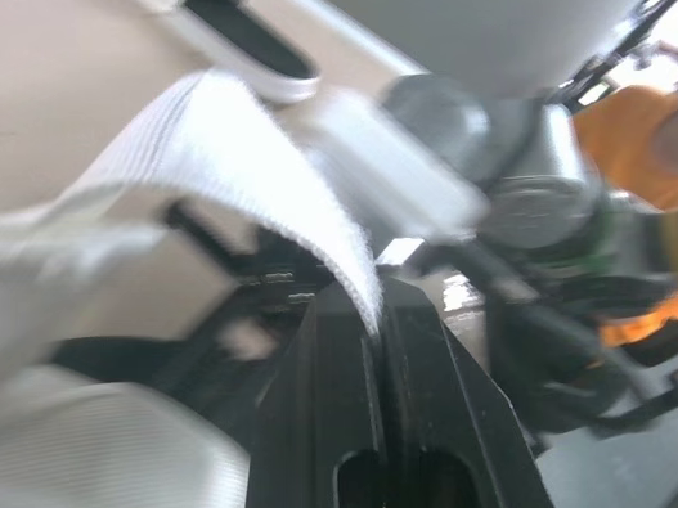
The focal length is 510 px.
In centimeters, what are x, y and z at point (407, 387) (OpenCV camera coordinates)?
(0.9, 1.7, 6.3)

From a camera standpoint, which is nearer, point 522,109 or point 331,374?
point 331,374

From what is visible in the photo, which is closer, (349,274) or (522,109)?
(349,274)

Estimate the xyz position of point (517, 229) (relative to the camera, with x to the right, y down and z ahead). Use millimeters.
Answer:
(98, -13, 280)

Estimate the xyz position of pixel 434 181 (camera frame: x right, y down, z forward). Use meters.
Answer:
(0.027, -0.020, 0.145)

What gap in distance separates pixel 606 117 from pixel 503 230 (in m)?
0.837

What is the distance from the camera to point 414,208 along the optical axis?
0.141 metres

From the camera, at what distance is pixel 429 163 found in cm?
14.7

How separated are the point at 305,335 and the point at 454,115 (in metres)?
0.144

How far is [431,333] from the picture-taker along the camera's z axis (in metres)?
0.070

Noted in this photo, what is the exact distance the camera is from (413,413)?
60 mm

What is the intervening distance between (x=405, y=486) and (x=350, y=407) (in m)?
0.012

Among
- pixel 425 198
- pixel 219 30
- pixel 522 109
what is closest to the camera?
pixel 425 198

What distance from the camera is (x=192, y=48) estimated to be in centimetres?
40.6

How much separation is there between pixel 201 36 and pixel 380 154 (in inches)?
12.06

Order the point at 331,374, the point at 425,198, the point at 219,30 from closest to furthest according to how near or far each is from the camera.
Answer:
the point at 331,374 → the point at 425,198 → the point at 219,30

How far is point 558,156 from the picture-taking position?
236 millimetres

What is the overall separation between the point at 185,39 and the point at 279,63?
7.6 cm

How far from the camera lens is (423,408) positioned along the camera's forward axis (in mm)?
60

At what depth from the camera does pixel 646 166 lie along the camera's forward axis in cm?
91.5

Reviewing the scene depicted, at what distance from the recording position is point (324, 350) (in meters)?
0.067

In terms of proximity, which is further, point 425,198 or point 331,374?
point 425,198
